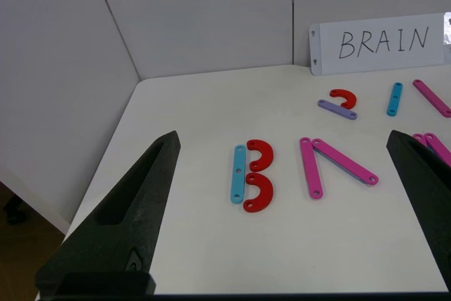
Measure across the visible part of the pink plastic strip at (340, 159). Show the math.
Actual size ≈ 12.7 cm
Edges: (312, 141), (377, 183)
Apparent size = sqrt((377 - 312)^2 + (183 - 141)^2) = 77 px
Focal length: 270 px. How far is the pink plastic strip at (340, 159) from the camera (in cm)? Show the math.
Depth = focal length * actual size / apparent size = 270 * 12.7 / 77 = 44.5 cm
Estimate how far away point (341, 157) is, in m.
0.438
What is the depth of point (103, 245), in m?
0.068
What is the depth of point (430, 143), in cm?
44.2
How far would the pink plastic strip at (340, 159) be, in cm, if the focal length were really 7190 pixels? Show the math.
Depth = focal length * actual size / apparent size = 7190 * 12.7 / 77 = 1185.9 cm
